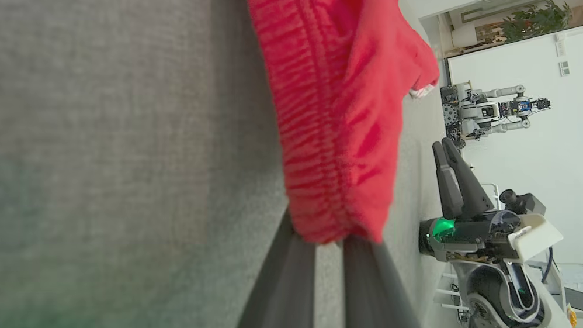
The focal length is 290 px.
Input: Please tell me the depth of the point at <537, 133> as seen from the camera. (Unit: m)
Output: Approximately 2.73 metres
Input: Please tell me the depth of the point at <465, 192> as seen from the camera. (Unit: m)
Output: Approximately 0.27 metres
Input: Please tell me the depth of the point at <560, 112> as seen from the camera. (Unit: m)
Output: Approximately 2.60 metres
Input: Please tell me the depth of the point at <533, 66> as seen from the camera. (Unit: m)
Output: Approximately 2.74 metres
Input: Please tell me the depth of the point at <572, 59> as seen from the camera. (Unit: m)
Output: Approximately 2.54 metres
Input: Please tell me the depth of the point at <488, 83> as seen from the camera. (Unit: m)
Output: Approximately 3.02 metres
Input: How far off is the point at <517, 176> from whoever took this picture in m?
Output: Approximately 2.84 metres
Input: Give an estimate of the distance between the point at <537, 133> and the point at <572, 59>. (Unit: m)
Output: Approximately 0.83 metres
